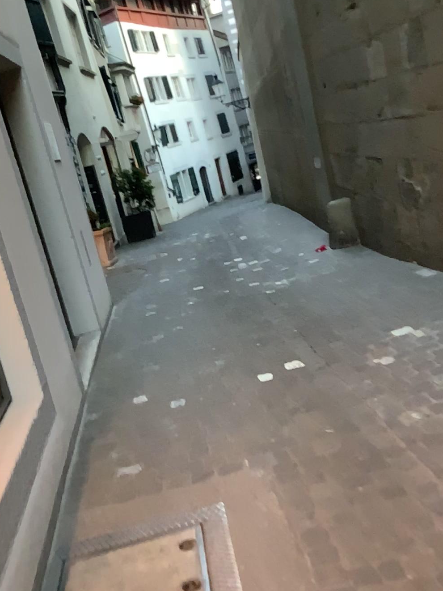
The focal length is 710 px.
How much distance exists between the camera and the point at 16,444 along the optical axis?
260 centimetres

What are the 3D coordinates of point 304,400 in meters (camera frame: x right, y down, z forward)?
(0.39, 0.49, 3.41)

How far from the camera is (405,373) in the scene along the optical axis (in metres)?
3.44

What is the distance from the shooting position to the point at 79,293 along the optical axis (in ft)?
16.2

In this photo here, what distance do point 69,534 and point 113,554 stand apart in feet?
0.88

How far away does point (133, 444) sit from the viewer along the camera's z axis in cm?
330

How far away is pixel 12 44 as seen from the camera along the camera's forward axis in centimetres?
463

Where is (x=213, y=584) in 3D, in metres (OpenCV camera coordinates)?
(-0.02, 0.86, 2.17)

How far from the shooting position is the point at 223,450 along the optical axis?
10.0 ft

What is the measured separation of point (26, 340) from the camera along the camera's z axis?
10.5ft

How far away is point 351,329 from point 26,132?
2400 millimetres

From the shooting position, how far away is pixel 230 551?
2.31 metres

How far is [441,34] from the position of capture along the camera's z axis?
13.4 ft

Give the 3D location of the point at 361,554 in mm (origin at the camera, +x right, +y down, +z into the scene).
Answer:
(413, 766, 2174)
